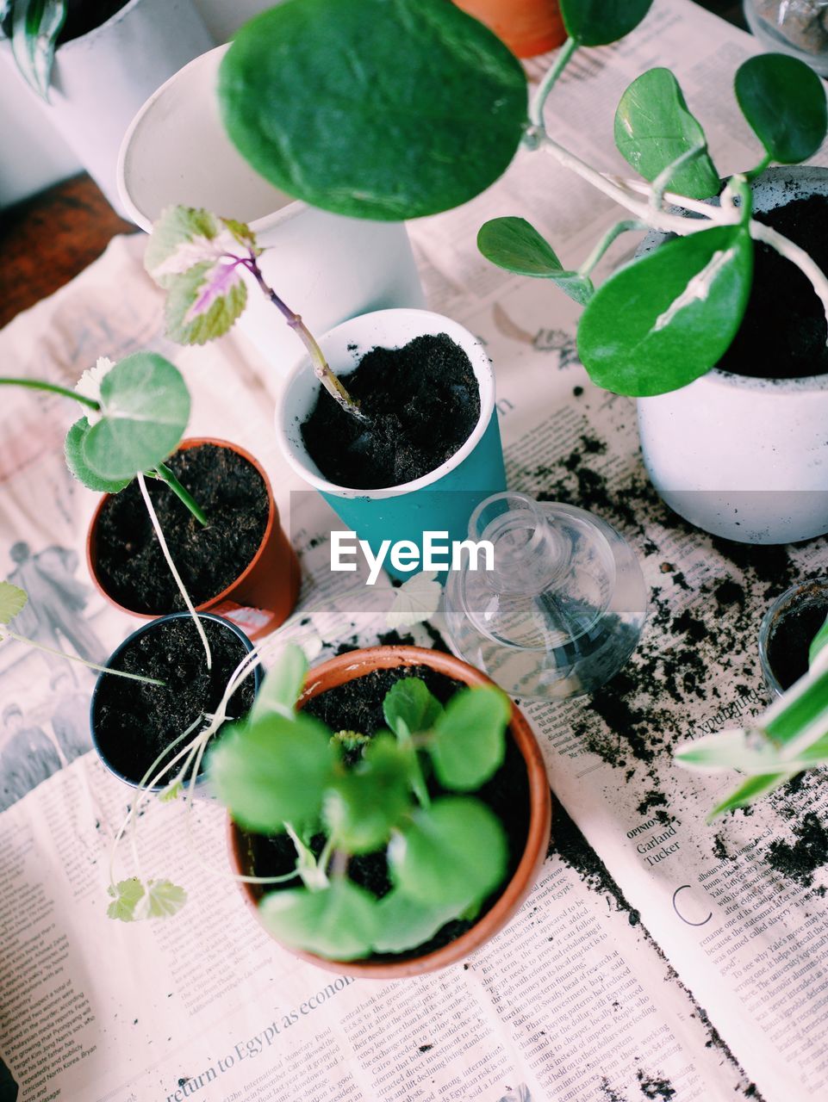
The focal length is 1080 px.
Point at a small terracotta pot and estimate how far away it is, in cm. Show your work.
Location: (535, 829)
Opposite edges: (416, 647), (432, 971)
Apparent size = √((432 - 416)² + (971 - 647)²) = 324 px
Physical size ≈ 9.8 cm
Depth = focal length × physical size / apparent size = 1080 × 9.8 / 324 = 32.7 cm
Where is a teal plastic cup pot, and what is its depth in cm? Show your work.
Location: (419, 494)
Opposite edges: (349, 322), (448, 558)
Apparent size = √((448 - 349)² + (558 - 322)²) = 256 px
Physical size ≈ 9.3 cm
Depth = focal length × physical size / apparent size = 1080 × 9.3 / 256 = 39.2 cm
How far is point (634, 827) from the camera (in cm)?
38.2
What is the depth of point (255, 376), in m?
0.506
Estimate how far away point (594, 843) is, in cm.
38.4
